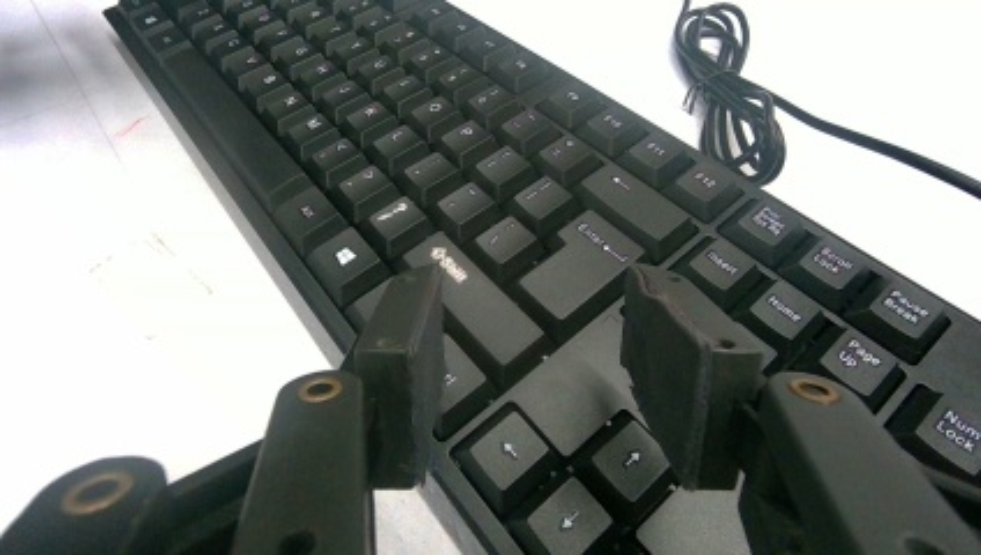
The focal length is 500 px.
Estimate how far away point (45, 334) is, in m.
0.157
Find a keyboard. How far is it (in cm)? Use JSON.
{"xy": [410, 149], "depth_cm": 16.9}
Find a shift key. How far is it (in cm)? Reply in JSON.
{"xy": [496, 331], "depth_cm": 12.9}
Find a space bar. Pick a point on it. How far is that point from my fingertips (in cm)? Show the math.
Where the fingertips would meet: at (529, 306), depth ≈ 11.2 cm
Space bar: at (271, 174), depth ≈ 16.9 cm
Forward = object depth - fingertip depth = 16.9 - 11.2 = 5.7 cm
Right of the fingertips ≈ -8.2 cm
Down from the fingertips ≈ -4.1 cm
Total distance = √(forward² + right² + down²) = √(5.7² + (-8.2)² + (-4.1)²) = 10.8 cm
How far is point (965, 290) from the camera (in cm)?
15.6
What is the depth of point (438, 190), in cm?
15.9
